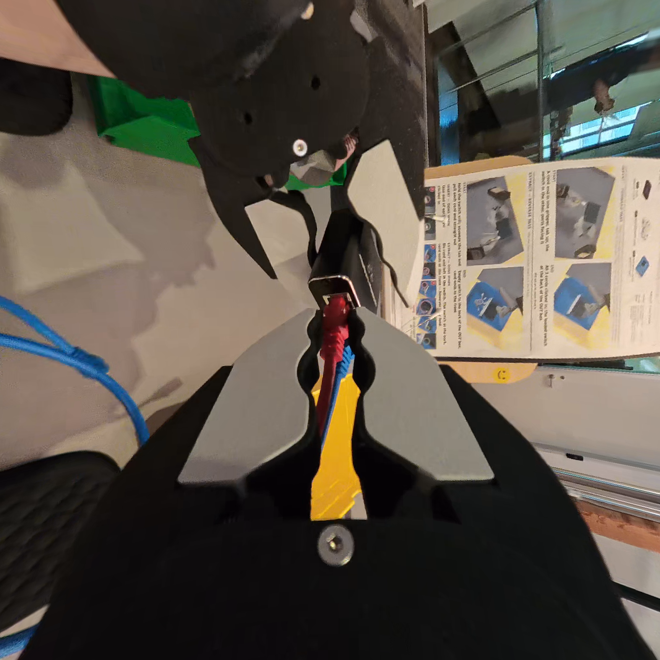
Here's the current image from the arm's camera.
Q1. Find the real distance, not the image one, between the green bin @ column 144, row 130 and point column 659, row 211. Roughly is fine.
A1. They're about 667 millimetres apart.

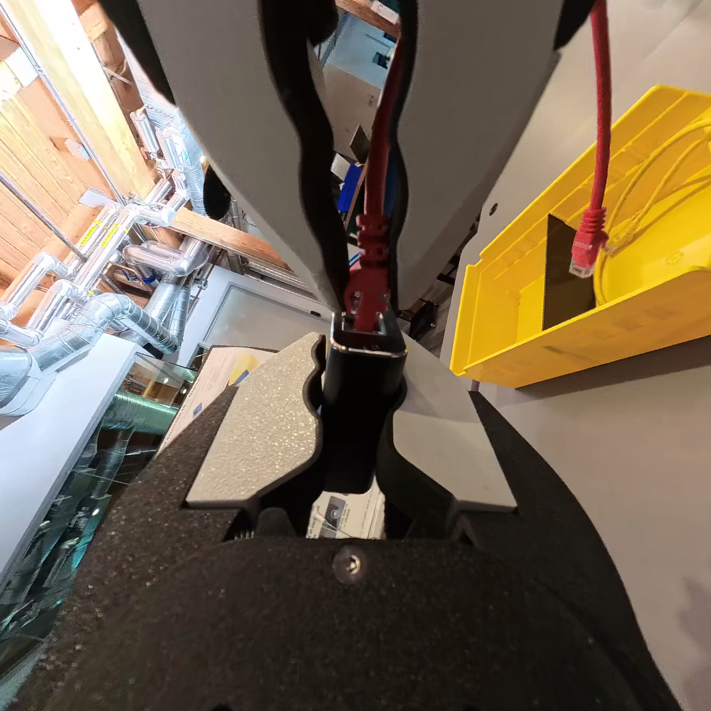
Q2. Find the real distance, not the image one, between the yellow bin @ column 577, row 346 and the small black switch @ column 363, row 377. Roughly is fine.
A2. They're about 312 millimetres apart.

